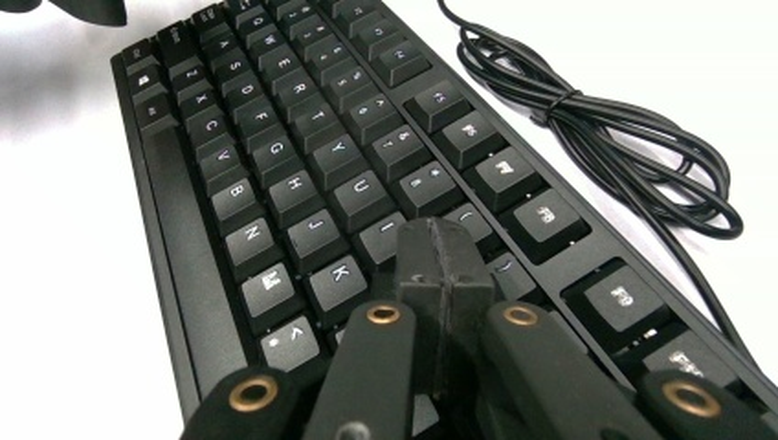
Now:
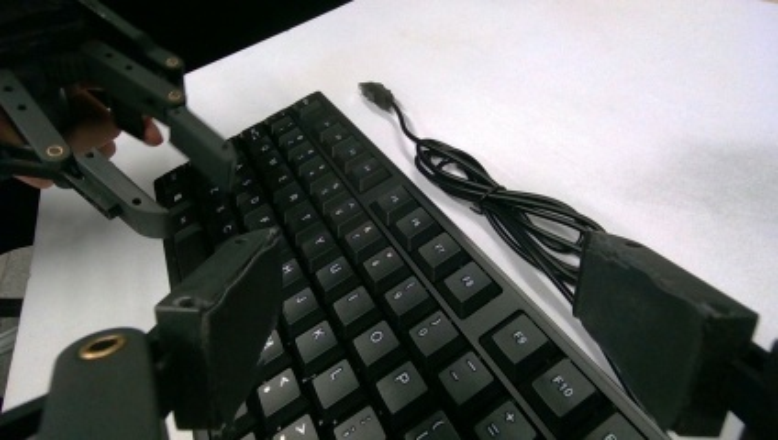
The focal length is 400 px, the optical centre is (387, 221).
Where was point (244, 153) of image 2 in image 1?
[230, 26]
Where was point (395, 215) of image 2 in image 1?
[441, 119]
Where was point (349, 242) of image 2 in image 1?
[379, 152]
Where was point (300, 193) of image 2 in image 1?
[308, 83]
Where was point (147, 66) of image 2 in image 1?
out of view
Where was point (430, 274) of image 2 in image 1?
[490, 200]
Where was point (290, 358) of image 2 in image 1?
[304, 301]
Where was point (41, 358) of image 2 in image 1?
out of view
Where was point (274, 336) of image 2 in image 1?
[281, 271]
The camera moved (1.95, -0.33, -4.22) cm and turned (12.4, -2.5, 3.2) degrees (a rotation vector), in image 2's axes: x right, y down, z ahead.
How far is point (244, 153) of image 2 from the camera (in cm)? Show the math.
Match in image 1: (230, 26)
Lens distortion: small
Without the rotation = (230, 26) rotated by (-12.4, 2.5, -3.2) degrees = (253, 134)
Parallax in y = 134 - 153 = -19 px
Pixels from centre = 134 - 221 = -87 px
Depth = (focal length * move down - pixels from centre * move ahead) / parallax = (400 * (-0.33) - (-87) * (-4.22)) / (-19) = (-132 - 367.14) / (-19) = -499.14 / (-19) = 26.3 cm
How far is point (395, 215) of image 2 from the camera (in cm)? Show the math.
Match in image 1: (441, 119)
Lens distortion: small
Without the rotation = (441, 119) rotated by (-12.4, 2.5, -3.2) degrees = (454, 204)
Parallax in x = 454 - 395 = 59 px
Pixels from centre = 454 - 387 = 67 px
Depth = (focal length * move right - pixels from centre * move ahead) / parallax = (400 * 1.95 - 67 * (-4.22)) / 59 = (780 - (-282.74)) / 59 = 1062.74 / 59 = 18.0 cm
